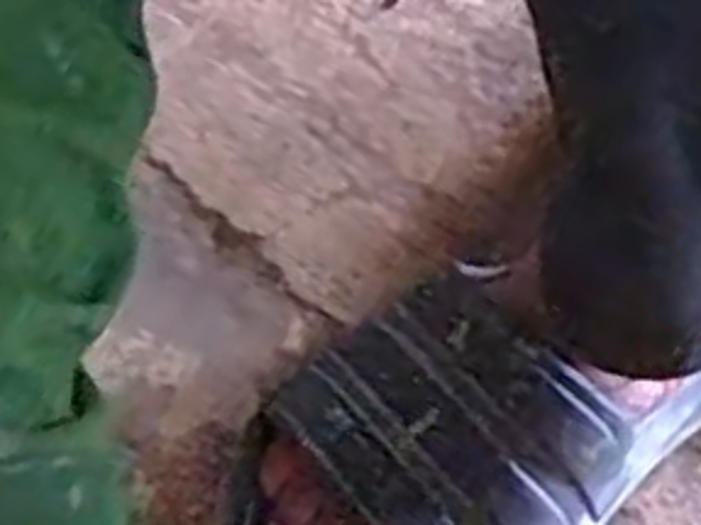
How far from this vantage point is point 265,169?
0.59 meters

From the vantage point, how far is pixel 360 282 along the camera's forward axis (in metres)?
0.56

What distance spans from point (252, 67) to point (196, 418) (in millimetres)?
191

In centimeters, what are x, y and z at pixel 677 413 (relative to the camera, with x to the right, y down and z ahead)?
(11.9, 5.5, 50.3)

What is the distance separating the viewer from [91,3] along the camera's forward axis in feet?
1.00

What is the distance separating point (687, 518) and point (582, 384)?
0.10m

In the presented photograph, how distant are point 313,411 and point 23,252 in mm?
193

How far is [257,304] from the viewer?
1.803ft

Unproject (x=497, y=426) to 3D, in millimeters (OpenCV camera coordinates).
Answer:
(48, 53, 448)

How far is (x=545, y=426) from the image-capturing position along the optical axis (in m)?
0.45

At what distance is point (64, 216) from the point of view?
303 mm

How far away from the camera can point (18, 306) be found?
0.951 feet

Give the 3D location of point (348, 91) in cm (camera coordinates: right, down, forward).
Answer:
(-0.1, -7.8, 63.0)

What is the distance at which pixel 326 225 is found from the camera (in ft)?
1.90

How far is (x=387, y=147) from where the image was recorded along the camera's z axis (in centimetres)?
61.1
